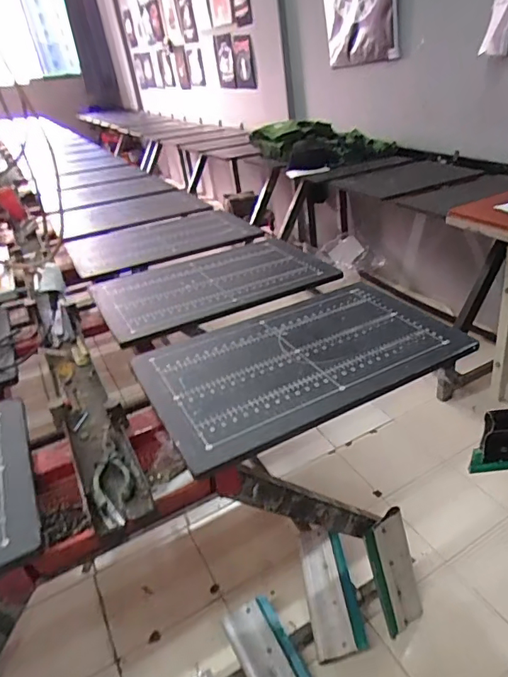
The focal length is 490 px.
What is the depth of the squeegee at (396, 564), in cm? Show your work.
Opposite edges: (380, 520), (406, 627)
True size ≈ 29.2 cm
Apparent size = √((406 − 380)² + (627 − 520)²) = 110 px
Distance from the camera = focal length × true size ÷ apparent size = 490 × 29.2 ÷ 110 = 130.1 cm
